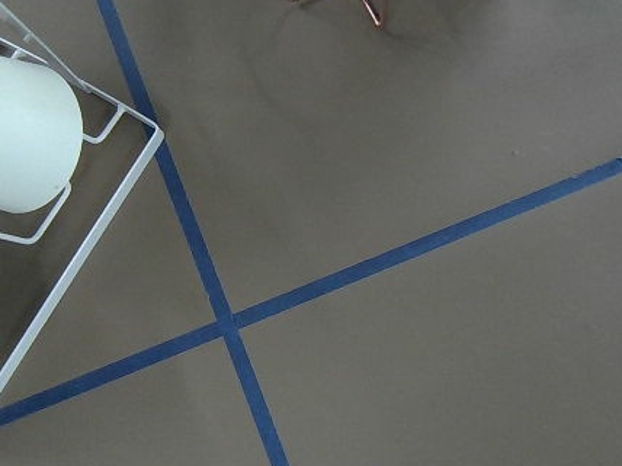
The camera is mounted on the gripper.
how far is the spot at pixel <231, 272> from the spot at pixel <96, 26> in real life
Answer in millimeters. Best guess: 184 millimeters.
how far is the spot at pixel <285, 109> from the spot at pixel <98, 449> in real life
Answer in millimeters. Best guess: 234 millimeters.
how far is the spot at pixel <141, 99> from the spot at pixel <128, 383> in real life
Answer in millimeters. Best guess: 177 millimeters.
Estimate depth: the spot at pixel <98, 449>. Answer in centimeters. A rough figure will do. Maybe 40 centimeters.
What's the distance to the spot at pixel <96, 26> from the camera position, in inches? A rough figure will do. Its depth is about 18 inches.
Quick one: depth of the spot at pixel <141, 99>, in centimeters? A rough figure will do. Roughly 44 centimeters.
